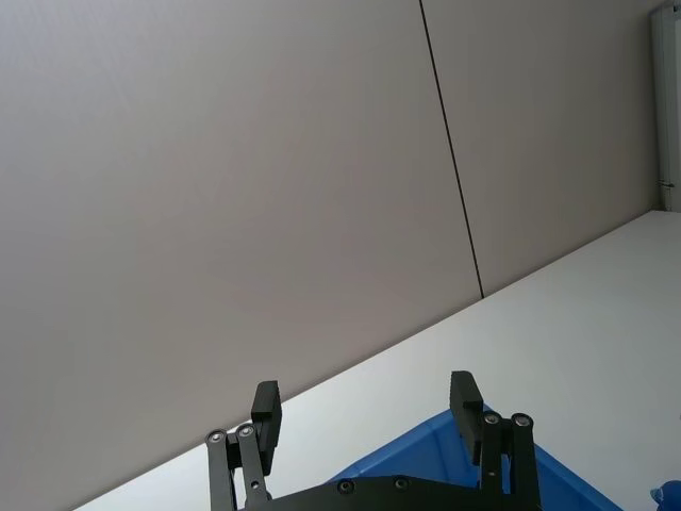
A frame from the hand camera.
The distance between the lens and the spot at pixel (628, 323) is 521 millimetres.
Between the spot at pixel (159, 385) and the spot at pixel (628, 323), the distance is 588 millimetres.
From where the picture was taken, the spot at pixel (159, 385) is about 510 millimetres away.
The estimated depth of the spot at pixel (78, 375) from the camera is 472 millimetres.
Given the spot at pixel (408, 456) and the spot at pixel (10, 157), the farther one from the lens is the spot at pixel (10, 157).
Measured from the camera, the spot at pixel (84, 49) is 428 millimetres away.
